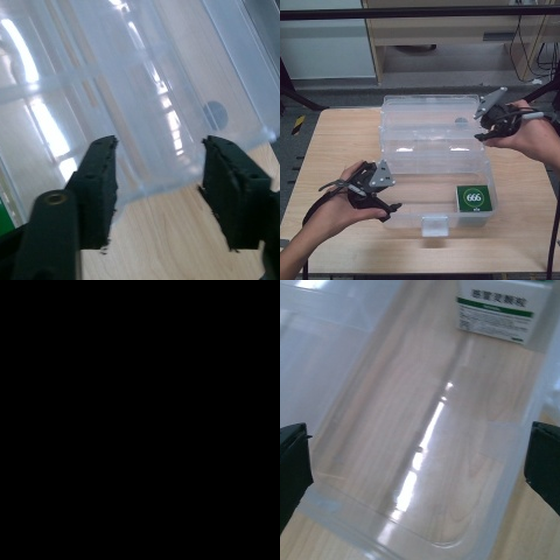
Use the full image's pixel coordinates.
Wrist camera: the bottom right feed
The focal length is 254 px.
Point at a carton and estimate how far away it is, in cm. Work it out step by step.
Position in the image: (498, 302)
Endpoints: (457, 305), (540, 314)
Size in pixels = √((540 − 457)² + (314 − 305)²) = 83 px
Actual size ≈ 7.6 cm
Depth = focal length × actual size / size in pixels = 254 × 7.6 / 83 = 23.3 cm
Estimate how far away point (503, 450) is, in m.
0.233
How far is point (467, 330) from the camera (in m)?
0.282
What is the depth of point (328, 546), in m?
0.242
